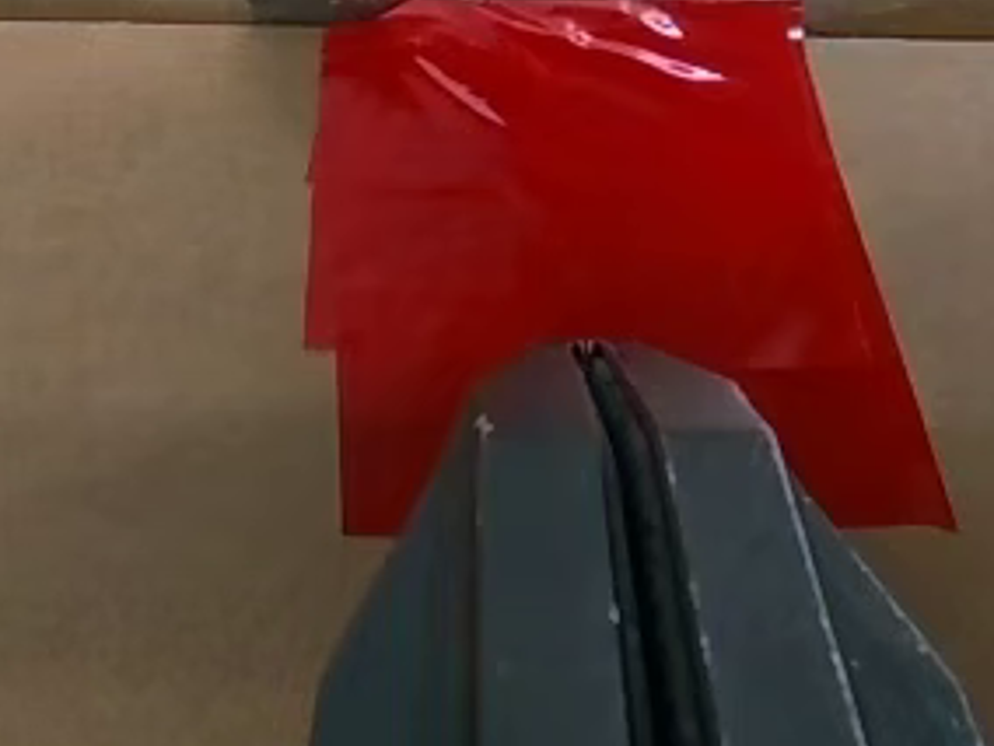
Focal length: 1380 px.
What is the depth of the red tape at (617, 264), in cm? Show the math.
Actual size ≈ 4.7 cm
Edges: (308, 268), (865, 261)
Size in pixels = √((865 − 308)² + (268 − 261)²) = 557 px
Distance = focal length × actual size ÷ size in pixels = 1380 × 4.7 ÷ 557 = 11.6 cm
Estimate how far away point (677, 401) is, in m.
0.08
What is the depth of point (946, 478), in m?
0.10
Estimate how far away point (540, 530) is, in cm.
6.6
